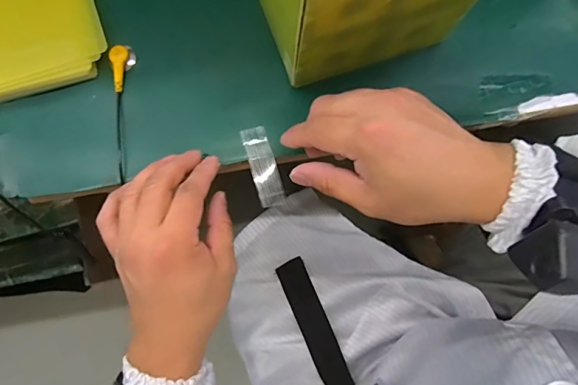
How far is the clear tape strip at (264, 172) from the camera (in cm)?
34.0
